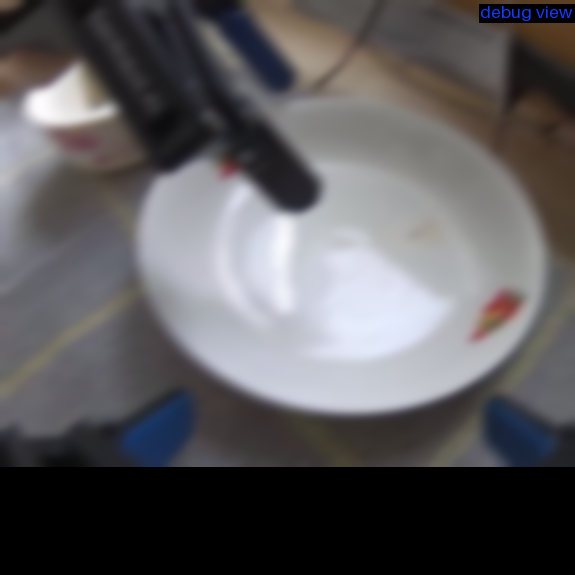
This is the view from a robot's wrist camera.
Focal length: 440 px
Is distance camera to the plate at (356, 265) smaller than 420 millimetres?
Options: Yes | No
Yes
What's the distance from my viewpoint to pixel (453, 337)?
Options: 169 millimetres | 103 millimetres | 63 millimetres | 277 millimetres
169 millimetres
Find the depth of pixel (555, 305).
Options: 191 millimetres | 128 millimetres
191 millimetres
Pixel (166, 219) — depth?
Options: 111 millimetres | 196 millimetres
196 millimetres
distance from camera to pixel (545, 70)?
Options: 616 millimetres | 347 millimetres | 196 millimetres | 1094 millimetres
196 millimetres
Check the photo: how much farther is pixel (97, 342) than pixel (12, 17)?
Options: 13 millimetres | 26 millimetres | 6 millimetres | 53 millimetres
53 millimetres
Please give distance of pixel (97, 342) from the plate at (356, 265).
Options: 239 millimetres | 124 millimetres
124 millimetres
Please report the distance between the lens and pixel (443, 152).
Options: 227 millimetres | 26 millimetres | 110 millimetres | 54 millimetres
227 millimetres
